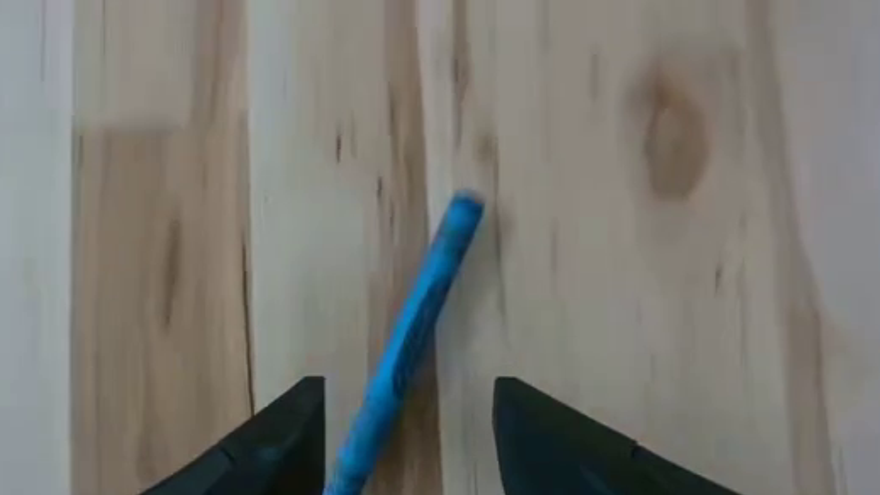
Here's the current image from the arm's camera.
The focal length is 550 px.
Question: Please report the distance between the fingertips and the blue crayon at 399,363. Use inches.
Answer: I'd put it at 0.8 inches.

